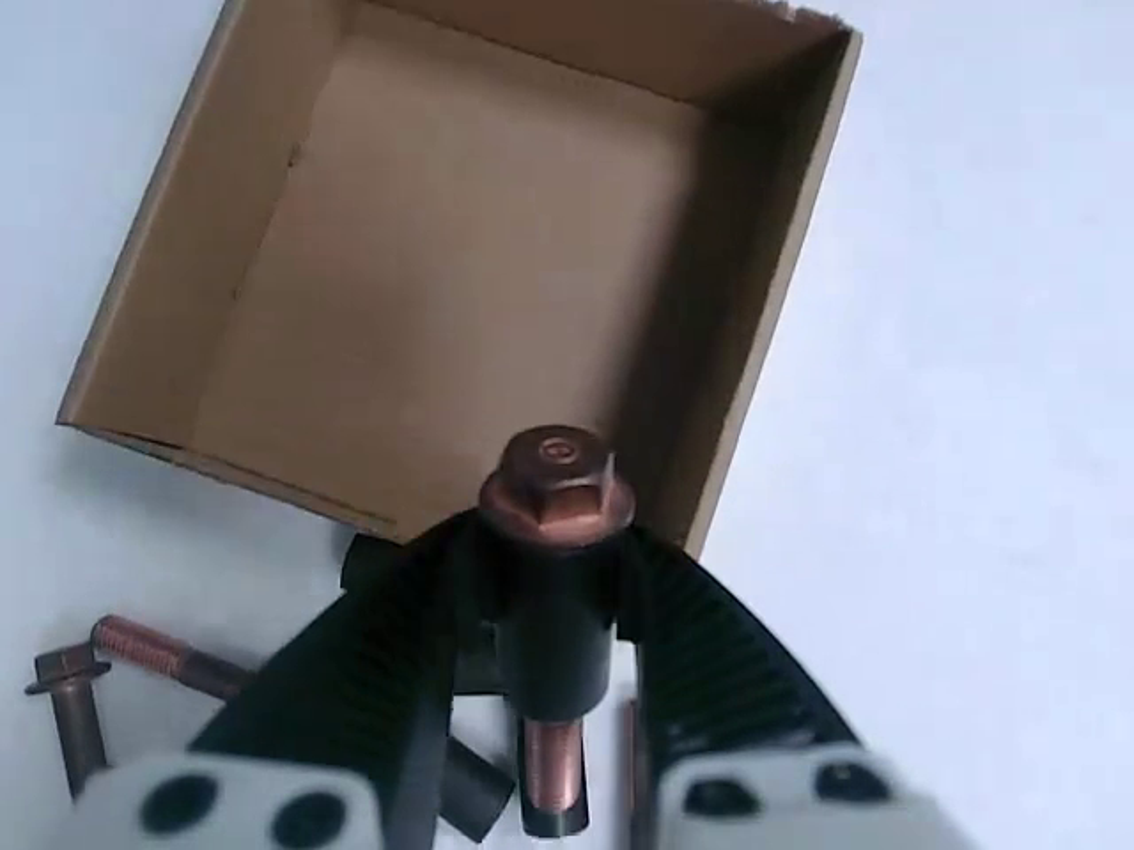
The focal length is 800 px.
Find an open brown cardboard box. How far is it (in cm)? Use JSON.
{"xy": [461, 301], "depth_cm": 23.6}
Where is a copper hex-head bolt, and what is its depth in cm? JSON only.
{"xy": [559, 484], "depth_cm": 11.0}
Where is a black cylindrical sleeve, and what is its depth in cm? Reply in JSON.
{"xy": [555, 645], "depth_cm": 12.4}
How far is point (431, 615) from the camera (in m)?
0.107
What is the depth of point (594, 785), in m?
0.220
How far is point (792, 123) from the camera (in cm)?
22.7
